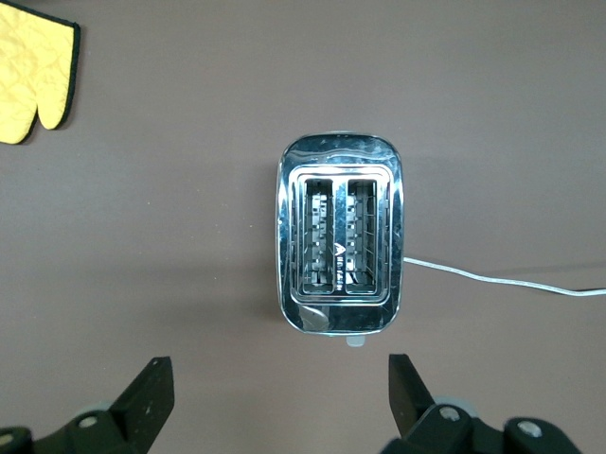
how far left-right is the toaster @ <341, 246> relative to the hand
Give it in cm. A rough figure will do.
Something like 6 cm to the right.
The toaster @ <341, 246> — how far ahead of the fingertips along the approach axis in cm? A rough figure will do.
29 cm more.
